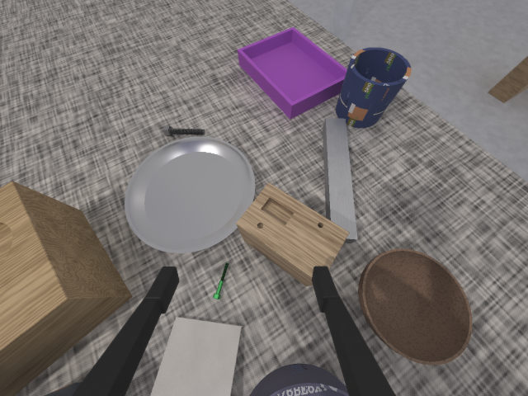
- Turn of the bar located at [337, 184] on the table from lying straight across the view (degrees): 85 deg
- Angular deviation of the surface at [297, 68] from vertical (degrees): 90 deg
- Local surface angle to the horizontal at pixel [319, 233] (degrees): 0 deg
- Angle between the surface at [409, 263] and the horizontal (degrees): 63 deg
